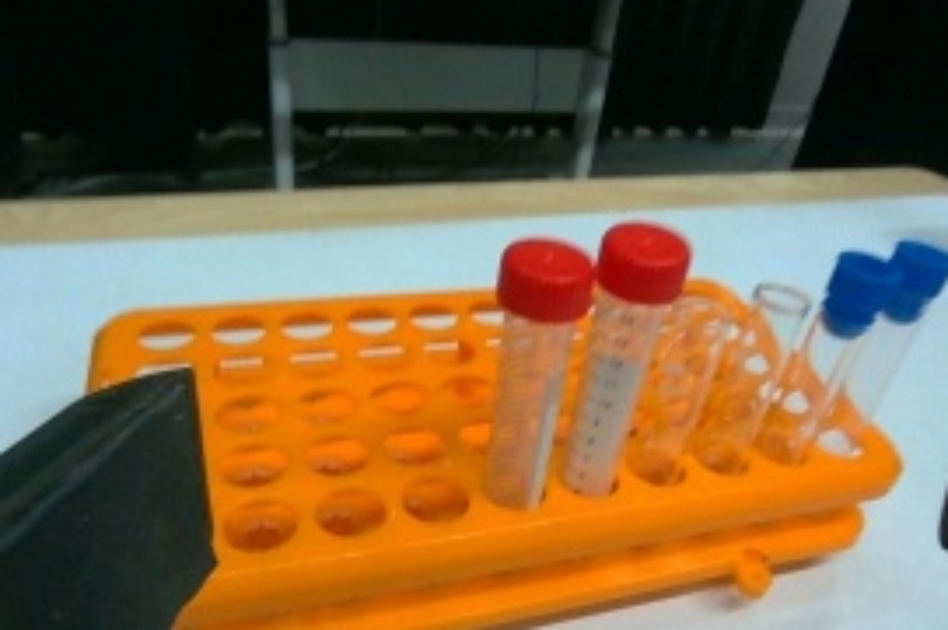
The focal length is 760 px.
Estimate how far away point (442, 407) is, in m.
0.237
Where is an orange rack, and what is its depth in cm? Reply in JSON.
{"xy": [376, 561], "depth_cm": 19.0}
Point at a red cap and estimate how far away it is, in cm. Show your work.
Position in the image: (547, 274)
Edge pixels: (498, 280), (592, 280)
Apparent size = 592 - 498 = 94 px
Real size ≈ 2.1 cm
Distance = focal length × real size / apparent size = 760 × 2.1 / 94 = 17.0 cm
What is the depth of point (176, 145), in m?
1.575
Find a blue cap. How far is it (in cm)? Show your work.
Position in the image: (865, 278)
Edge pixels: (842, 338), (874, 256)
Apparent size = √((874 - 842)² + (338 - 256)²) = 88 px
Real size ≈ 2.3 cm
Distance = focal length × real size / apparent size = 760 × 2.3 / 88 = 19.9 cm
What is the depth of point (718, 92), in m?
2.526
